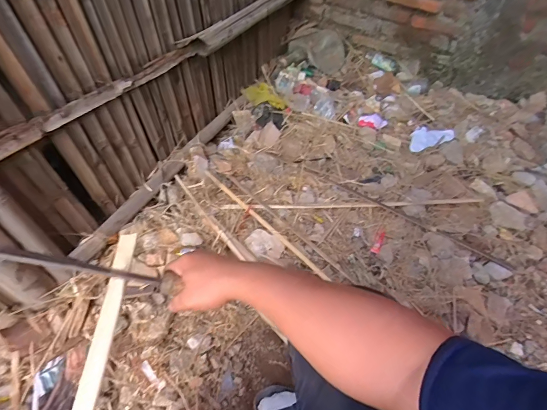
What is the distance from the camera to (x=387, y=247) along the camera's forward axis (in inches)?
38.01

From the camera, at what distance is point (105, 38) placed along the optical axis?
764 millimetres

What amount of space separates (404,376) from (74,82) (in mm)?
817

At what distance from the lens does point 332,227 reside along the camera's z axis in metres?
1.00

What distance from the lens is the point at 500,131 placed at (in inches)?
48.47

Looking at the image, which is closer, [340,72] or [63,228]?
[63,228]

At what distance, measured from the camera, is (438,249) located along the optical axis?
3.092 ft

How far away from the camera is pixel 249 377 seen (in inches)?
30.02

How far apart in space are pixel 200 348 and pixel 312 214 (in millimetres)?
485

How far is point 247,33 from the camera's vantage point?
50.54 inches

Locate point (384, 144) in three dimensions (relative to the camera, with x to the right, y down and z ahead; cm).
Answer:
(39.5, -21.6, 120.0)

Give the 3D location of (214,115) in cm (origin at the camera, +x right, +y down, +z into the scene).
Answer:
(-21.8, -33.1, 123.9)

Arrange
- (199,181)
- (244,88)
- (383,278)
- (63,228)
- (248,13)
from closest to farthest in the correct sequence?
1. (63,228)
2. (383,278)
3. (199,181)
4. (248,13)
5. (244,88)

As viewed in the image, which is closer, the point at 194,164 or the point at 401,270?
the point at 401,270

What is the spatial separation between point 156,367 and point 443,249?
2.607ft

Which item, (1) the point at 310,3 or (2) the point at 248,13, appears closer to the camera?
(2) the point at 248,13

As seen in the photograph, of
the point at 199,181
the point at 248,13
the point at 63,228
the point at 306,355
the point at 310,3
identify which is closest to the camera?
the point at 306,355

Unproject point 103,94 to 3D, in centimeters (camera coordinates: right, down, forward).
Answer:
(-39.6, -25.7, 78.3)

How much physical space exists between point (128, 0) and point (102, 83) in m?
0.21

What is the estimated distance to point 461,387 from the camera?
0.913 feet

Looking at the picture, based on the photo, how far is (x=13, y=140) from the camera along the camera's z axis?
64.9 cm

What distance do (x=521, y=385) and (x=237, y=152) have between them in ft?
3.39

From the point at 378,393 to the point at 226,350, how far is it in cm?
51.6
